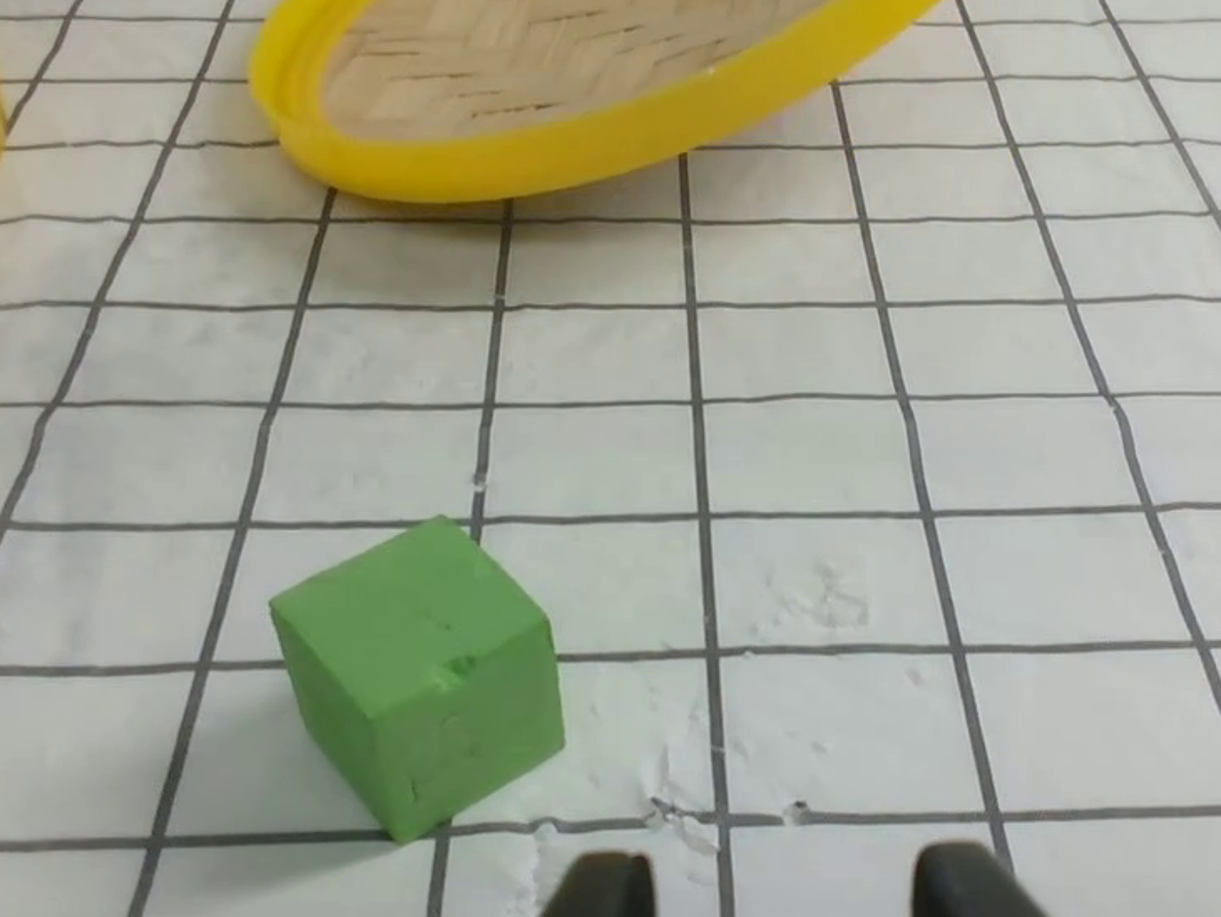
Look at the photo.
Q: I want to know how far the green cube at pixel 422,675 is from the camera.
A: Close to 24.2 centimetres.
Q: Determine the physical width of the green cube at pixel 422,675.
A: Somewhere near 4.6 centimetres.
